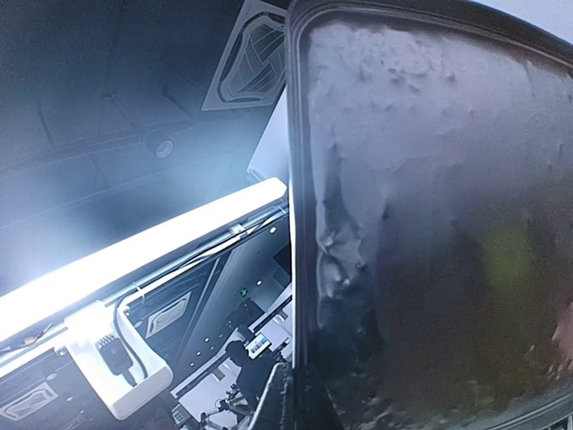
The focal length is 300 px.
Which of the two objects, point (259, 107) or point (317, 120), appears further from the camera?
point (259, 107)

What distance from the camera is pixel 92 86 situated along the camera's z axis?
1.748 m

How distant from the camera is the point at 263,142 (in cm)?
84.6

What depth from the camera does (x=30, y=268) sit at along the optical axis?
6.381 feet

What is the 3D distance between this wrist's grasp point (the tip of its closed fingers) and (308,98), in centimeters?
10.8

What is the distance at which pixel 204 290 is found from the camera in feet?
17.250

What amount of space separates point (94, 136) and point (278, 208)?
6.417 feet

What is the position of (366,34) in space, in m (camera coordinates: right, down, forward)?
(0.036, -0.084, 0.123)

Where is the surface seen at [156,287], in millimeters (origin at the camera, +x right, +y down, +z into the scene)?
(-231, 127, 477)

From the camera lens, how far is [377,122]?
0.409 feet

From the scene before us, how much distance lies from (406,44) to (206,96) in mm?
2295

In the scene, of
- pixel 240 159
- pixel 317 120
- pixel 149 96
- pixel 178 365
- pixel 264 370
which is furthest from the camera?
pixel 178 365

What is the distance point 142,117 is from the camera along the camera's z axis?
2.147m

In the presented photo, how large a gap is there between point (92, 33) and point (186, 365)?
5.264 meters

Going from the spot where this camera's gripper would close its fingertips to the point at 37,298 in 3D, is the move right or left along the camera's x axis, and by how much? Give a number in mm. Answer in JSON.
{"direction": "left", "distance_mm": 350}

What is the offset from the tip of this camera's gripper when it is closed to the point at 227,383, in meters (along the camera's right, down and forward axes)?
(-0.669, 1.747, 2.731)

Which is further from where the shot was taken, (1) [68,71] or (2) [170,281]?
(1) [68,71]

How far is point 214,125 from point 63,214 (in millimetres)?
1476

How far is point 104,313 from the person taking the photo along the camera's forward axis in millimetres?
372

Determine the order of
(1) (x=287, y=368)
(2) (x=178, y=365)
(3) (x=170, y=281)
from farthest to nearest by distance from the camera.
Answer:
(2) (x=178, y=365)
(3) (x=170, y=281)
(1) (x=287, y=368)

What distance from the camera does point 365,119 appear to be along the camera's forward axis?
4.91 inches

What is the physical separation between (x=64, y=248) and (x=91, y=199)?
57.1 cm

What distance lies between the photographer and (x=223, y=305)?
517.6cm

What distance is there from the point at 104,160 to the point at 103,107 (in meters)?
0.409

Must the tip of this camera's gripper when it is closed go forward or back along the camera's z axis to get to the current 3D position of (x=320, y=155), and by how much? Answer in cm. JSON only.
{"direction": "forward", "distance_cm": 3.0}

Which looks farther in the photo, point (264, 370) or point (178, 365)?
point (178, 365)

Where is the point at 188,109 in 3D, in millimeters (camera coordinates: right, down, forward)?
(-821, -829, 2248)
